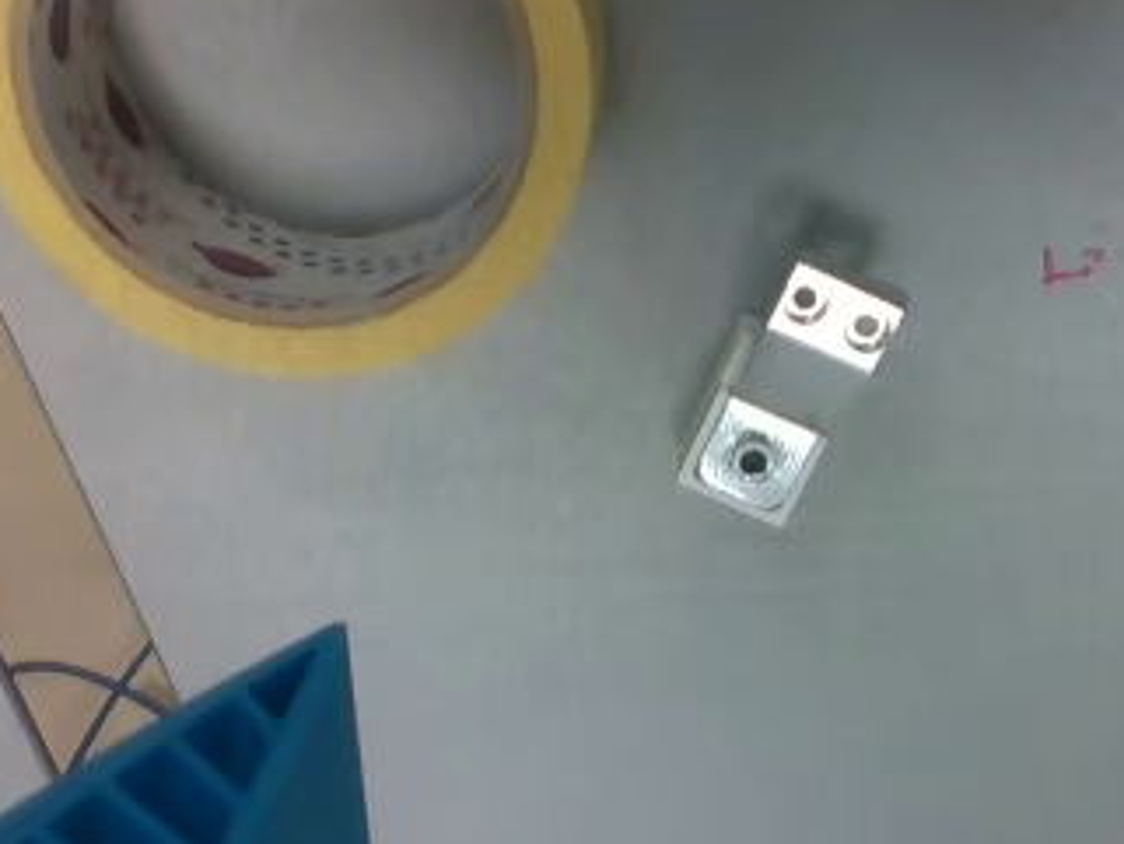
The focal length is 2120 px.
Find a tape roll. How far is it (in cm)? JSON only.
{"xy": [197, 267], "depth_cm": 37.5}
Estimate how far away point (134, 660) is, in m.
0.457
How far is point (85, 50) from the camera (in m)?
0.380
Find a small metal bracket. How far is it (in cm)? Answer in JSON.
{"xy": [789, 379], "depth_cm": 40.2}
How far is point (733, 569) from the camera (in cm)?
45.0
